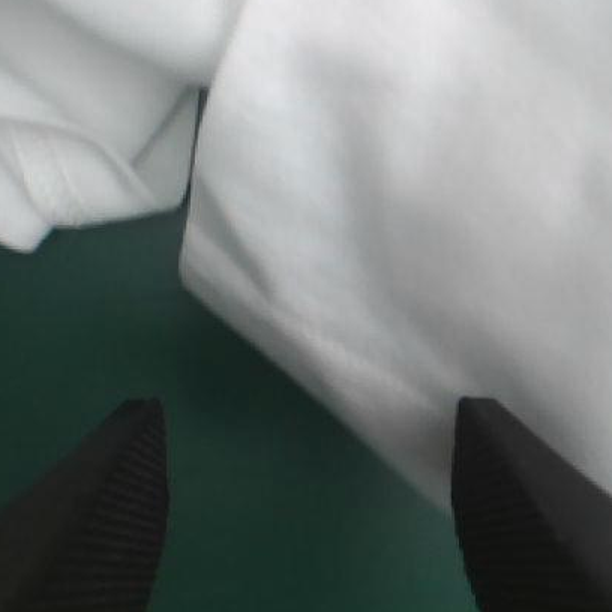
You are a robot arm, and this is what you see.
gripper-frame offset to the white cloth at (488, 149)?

Right: 2.9 cm / up: 4.8 cm / forward: 1.3 cm.

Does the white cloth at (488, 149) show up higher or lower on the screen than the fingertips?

Higher.

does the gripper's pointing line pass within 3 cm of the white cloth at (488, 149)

No.

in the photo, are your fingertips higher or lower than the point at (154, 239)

Lower.

